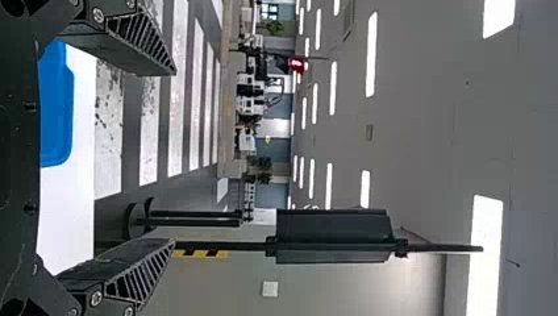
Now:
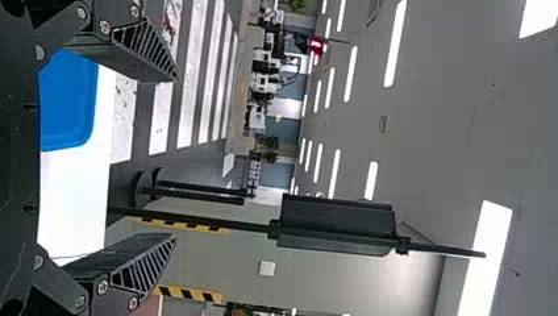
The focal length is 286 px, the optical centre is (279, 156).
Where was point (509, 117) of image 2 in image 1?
[487, 112]
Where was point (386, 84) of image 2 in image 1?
[368, 94]
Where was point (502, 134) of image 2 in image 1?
[482, 129]
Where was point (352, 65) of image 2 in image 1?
[333, 79]
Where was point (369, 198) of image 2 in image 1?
[364, 206]
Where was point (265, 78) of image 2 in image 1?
[250, 100]
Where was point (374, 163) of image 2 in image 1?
[366, 173]
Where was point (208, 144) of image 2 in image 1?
[200, 170]
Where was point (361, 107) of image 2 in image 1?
[346, 118]
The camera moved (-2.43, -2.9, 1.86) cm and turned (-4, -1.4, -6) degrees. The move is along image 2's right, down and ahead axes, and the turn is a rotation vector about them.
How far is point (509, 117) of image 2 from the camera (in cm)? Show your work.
In image 1: (487, 112)
Lens distortion: small
Without the rotation = (487, 112) rotated by (4, 1.4, 6) degrees = (505, 113)
Shift in x = 505 - 509 = -4 px, too small to triangulate
Depth by eye ≈ 198.5 cm
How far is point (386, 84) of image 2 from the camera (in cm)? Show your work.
In image 1: (368, 94)
Lens distortion: small
Without the rotation = (368, 94) rotated by (4, 1.4, 6) degrees = (385, 83)
Shift in x = 385 - 386 = -1 px, too small to triangulate
Depth by eye ≈ 425.6 cm
